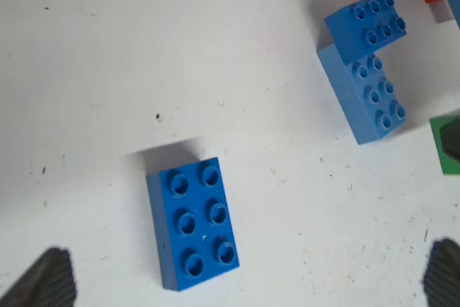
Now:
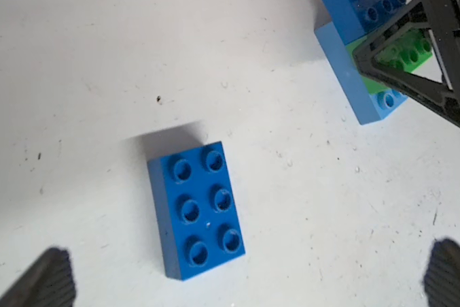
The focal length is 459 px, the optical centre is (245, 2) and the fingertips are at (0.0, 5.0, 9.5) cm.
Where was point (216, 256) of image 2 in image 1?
[211, 268]
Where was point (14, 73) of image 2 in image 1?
[21, 90]
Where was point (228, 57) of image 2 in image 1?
[225, 76]
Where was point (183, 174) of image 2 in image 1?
[180, 188]
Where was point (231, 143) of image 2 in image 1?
[227, 159]
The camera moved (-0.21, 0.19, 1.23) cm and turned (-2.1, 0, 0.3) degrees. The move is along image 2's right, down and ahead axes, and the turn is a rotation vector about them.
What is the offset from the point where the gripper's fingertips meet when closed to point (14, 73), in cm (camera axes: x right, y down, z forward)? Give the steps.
Same point in image 1: (21, 90)
Lens distortion: small
Corrected for the turn = (21, 90) rotated by (2.1, 0, -0.3) degrees = (23, 74)
Parallax in x = 23 − 14 = 9 px, too small to triangulate
Depth by eye ≈ 20.2 cm
Right of the camera ≈ -10.2 cm
Down from the camera ≈ 2.9 cm
From the fingertips = (right, down, depth) − fingertips = (-10.2, 2.9, 20.2) − (0.0, 5.0, 9.5) = (-10.2, -2.1, 10.7) cm
Would closing now pinch that exact spot? no
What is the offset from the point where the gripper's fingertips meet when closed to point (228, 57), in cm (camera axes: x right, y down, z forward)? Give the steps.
Same point in image 1: (225, 76)
Lens distortion: small
Corrected for the turn = (225, 76) rotated by (2.1, 0, -0.3) degrees = (225, 59)
Parallax in x = 225 − 228 = -3 px, too small to triangulate
Depth by eye ≈ 26.0 cm
Right of the camera ≈ -0.9 cm
Down from the camera ≈ 2.9 cm
From the fingertips = (right, down, depth) − fingertips = (-0.9, 2.9, 26.0) − (0.0, 5.0, 9.5) = (-0.9, -2.1, 16.5) cm
Would closing now pinch that exact spot? no
